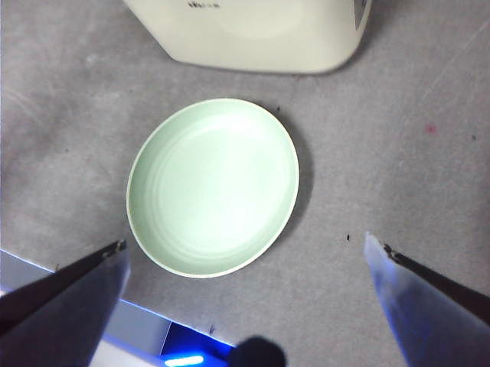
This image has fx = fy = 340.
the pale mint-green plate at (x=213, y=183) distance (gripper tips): 262 mm
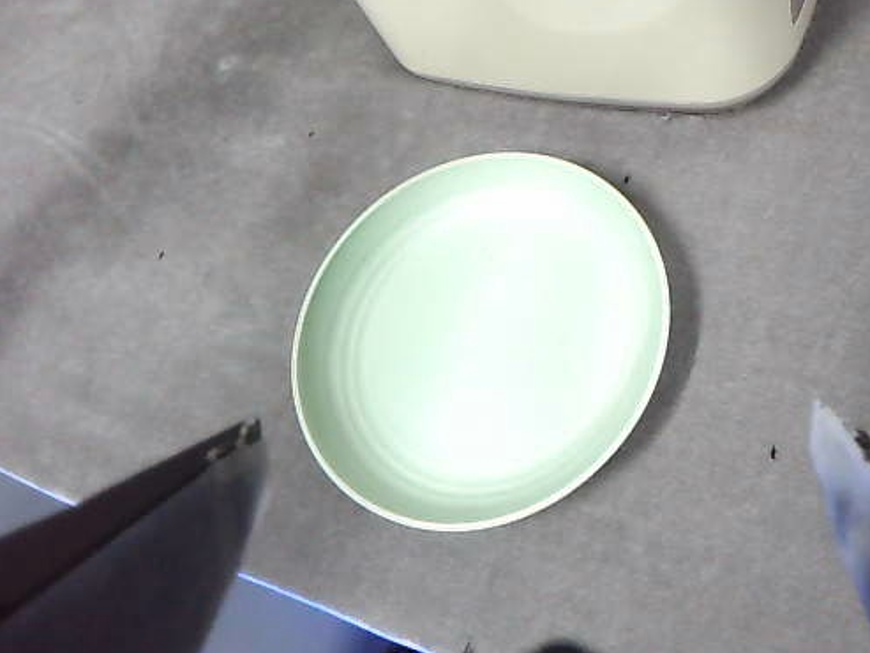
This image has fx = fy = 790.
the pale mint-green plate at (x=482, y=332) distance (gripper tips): 285 mm
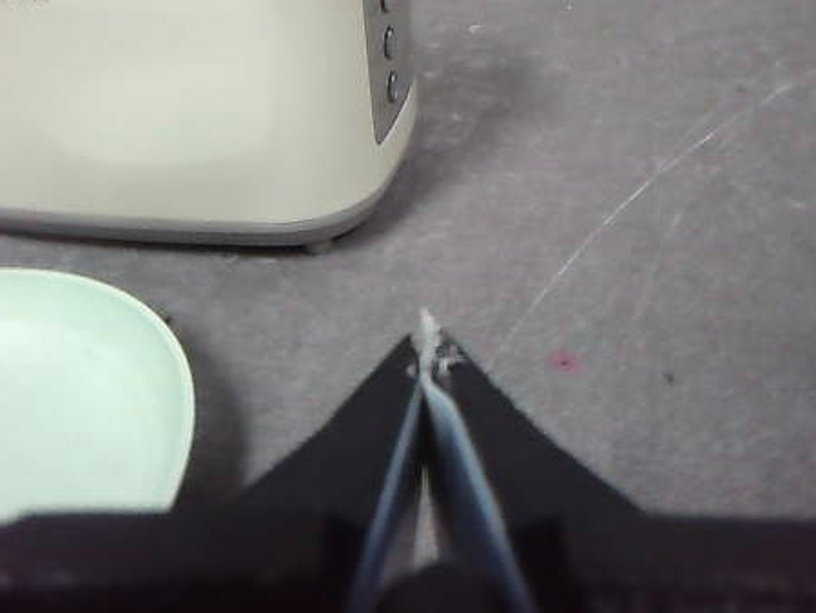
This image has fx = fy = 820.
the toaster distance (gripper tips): 220 mm
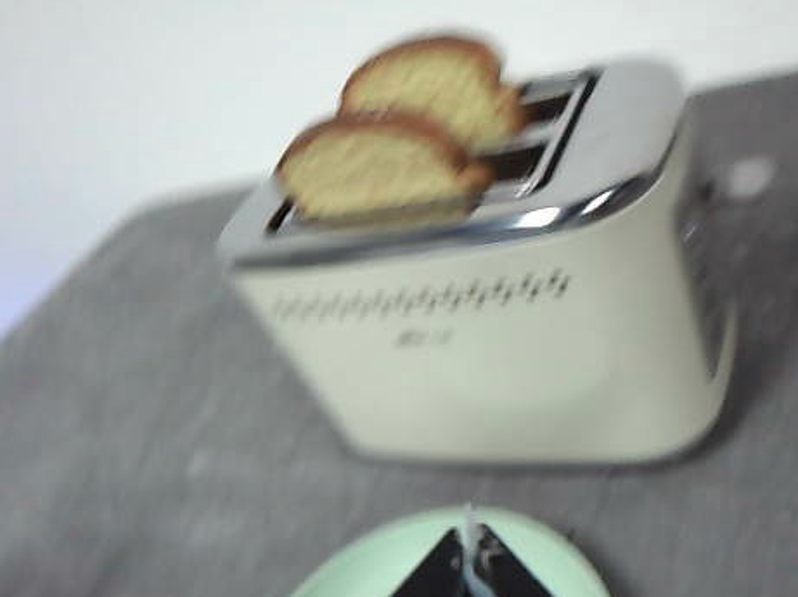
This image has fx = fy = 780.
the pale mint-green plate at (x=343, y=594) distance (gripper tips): 318 mm
